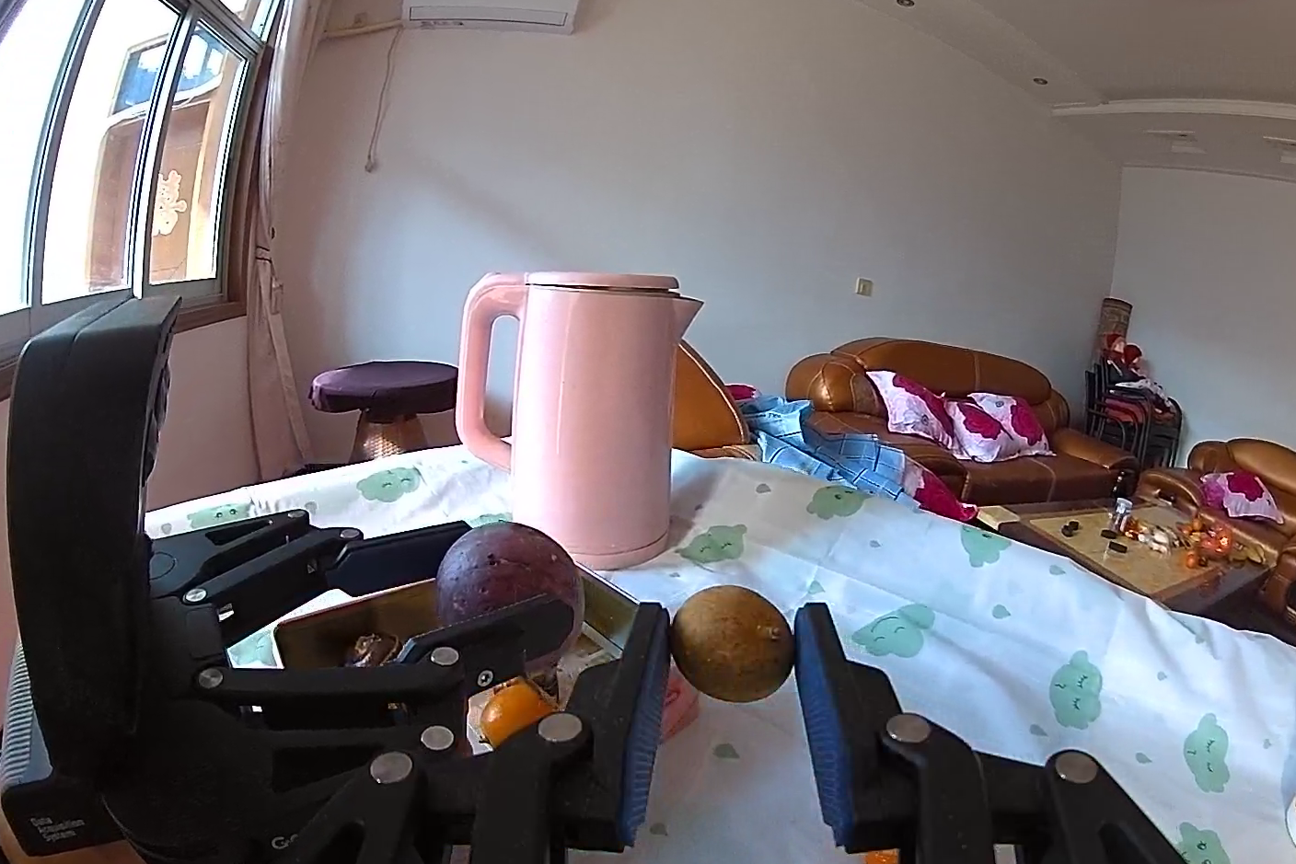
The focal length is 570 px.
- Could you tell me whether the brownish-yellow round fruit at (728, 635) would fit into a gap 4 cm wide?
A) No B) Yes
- B
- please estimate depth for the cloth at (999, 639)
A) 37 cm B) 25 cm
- A
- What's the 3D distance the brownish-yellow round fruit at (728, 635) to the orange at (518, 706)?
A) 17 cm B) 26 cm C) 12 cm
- A
